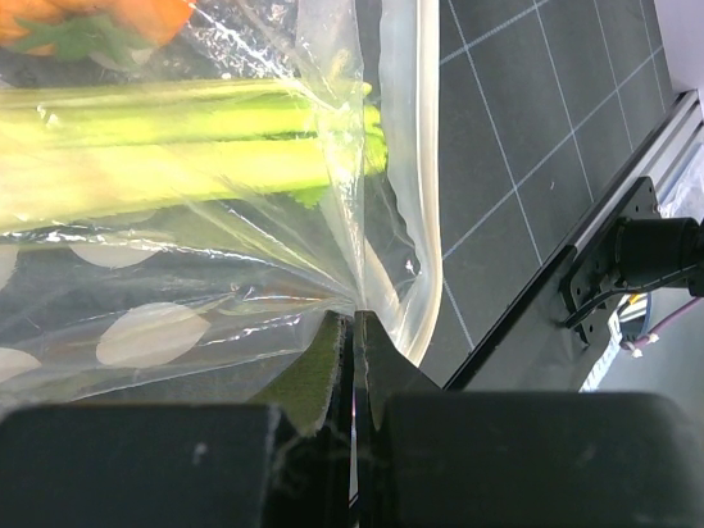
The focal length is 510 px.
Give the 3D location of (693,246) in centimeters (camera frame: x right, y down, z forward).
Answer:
(27.6, -1.4, 39.7)

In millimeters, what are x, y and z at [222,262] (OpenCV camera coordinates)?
(-60, -1, 237)

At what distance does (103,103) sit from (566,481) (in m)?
0.220

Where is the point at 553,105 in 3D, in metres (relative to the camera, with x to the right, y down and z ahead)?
(0.166, -0.130, 0.407)

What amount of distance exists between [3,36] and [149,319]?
0.389 ft

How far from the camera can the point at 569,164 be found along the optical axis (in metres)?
0.426

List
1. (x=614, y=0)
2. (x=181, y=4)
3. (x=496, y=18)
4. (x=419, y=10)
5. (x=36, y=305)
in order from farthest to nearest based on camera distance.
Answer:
(x=614, y=0) → (x=496, y=18) → (x=419, y=10) → (x=181, y=4) → (x=36, y=305)

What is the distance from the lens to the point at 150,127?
0.214 m

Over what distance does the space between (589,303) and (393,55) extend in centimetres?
26.9

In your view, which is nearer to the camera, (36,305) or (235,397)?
(36,305)

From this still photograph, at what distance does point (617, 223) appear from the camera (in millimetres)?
452

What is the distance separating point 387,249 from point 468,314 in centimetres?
8.6

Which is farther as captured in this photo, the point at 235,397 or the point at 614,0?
the point at 614,0

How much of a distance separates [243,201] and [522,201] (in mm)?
230

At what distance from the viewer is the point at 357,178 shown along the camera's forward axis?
0.275 m

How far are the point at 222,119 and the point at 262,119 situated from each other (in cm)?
2.0

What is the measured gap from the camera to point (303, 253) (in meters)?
0.261

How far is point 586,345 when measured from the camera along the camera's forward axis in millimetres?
439

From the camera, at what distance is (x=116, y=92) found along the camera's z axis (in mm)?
207

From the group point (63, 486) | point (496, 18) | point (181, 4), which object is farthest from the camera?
point (496, 18)

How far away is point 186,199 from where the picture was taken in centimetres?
22.6

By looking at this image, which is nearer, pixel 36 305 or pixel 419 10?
pixel 36 305

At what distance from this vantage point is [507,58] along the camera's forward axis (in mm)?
366
